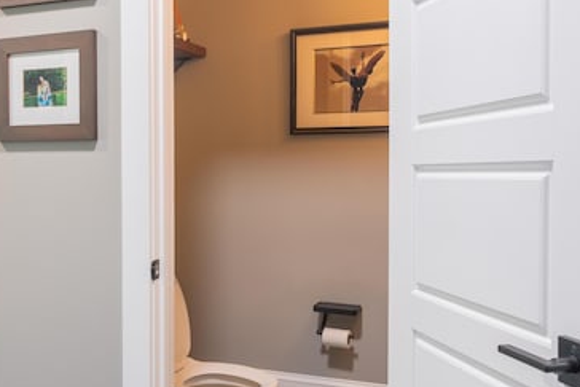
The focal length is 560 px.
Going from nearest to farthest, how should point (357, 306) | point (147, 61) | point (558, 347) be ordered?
1. point (558, 347)
2. point (147, 61)
3. point (357, 306)

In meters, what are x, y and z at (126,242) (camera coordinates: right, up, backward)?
(-0.49, -0.15, -1.67)

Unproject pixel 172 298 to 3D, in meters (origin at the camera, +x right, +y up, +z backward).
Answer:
(-0.37, -0.33, -1.78)

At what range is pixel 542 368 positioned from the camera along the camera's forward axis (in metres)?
0.90

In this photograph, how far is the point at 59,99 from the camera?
1.73m

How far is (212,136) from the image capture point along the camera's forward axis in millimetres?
2797

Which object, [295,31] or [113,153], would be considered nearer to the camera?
[113,153]

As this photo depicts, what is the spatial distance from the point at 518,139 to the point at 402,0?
0.51 metres

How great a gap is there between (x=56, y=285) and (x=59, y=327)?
0.44 feet

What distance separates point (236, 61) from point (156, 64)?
1.13 meters

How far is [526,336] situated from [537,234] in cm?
18

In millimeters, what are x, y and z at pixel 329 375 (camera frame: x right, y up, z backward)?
(176, -837, -2630)

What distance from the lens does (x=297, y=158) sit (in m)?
2.66

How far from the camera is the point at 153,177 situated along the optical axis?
65.4 inches

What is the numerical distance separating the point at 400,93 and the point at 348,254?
4.36 feet

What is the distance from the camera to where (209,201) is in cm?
281

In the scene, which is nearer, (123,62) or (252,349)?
(123,62)

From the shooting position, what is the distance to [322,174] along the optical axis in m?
2.62

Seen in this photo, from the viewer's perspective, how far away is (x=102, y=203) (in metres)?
1.71

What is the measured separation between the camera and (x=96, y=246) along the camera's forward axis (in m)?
1.72

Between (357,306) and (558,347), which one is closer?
(558,347)

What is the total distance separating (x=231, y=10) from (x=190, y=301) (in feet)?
4.83

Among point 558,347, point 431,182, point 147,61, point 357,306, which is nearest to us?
point 558,347
